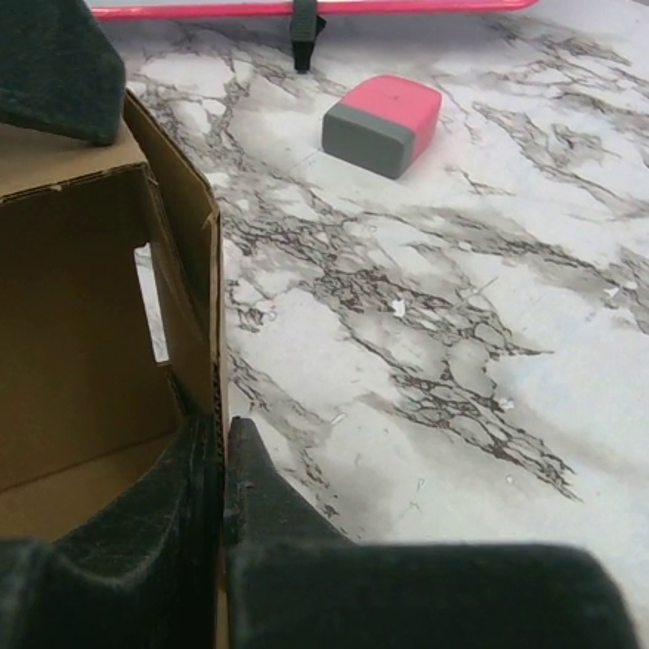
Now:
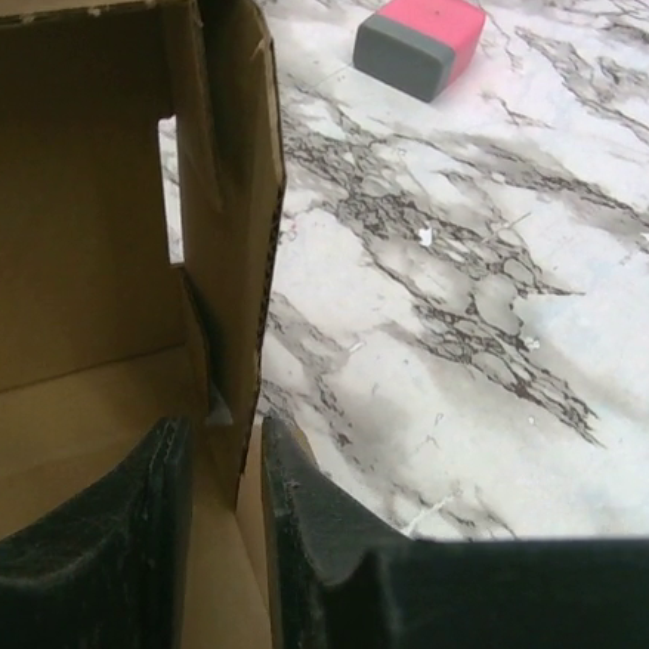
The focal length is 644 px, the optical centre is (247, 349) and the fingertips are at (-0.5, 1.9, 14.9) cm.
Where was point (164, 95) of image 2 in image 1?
[137, 228]
